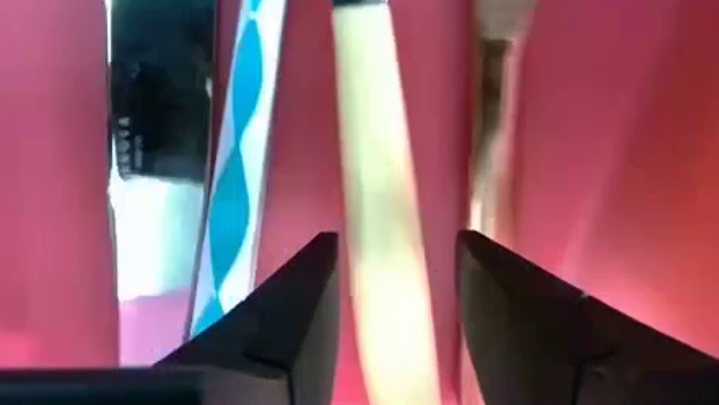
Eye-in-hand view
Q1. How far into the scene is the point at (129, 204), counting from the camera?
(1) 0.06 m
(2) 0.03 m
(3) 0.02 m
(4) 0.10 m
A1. (4) 0.10 m

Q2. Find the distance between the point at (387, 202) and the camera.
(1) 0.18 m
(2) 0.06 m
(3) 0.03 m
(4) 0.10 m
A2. (4) 0.10 m

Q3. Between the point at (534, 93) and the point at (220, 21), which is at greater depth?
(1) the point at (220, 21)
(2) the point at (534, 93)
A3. (2) the point at (534, 93)

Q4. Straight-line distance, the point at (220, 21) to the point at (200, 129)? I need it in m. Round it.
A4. 0.02 m.

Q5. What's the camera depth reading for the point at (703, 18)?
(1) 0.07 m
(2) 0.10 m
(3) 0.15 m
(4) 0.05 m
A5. (2) 0.10 m

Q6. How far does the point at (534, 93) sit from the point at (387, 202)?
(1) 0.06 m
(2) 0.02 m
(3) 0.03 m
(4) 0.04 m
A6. (4) 0.04 m

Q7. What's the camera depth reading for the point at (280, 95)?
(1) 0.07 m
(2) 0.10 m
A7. (2) 0.10 m

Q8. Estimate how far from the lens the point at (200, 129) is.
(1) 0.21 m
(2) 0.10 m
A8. (2) 0.10 m

